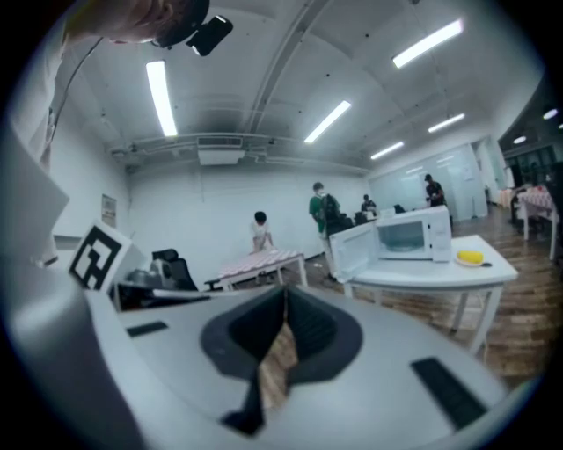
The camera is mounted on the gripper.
- depth reading for point [234, 206]: 3.02 metres
- closer one (point [391, 154], point [191, 162]): point [191, 162]
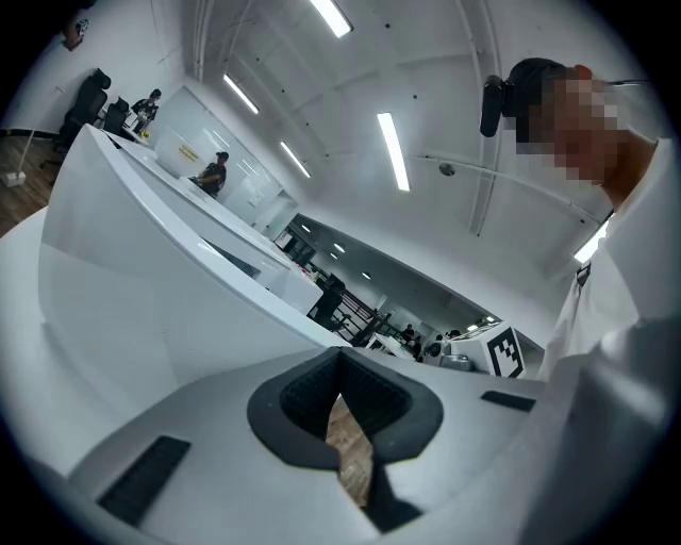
- depth reading for point [364, 154]: 3.22 metres
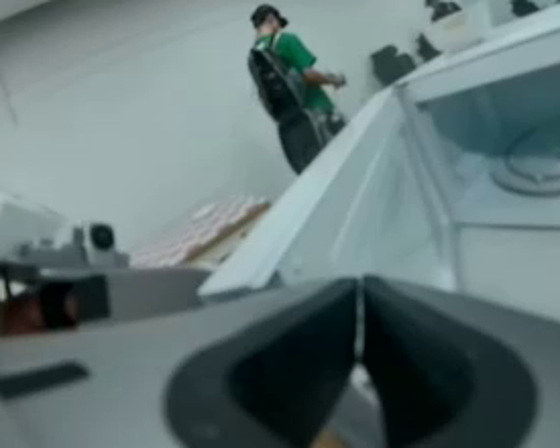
- depth reading for point [332, 19]: 3.11 metres
